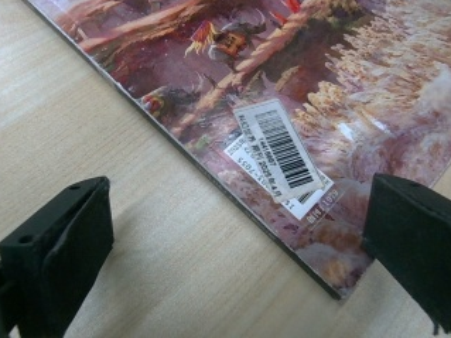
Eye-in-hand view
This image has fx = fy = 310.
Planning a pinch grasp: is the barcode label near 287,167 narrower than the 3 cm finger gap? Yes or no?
yes
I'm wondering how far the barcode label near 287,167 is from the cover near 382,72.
approximately 64 mm
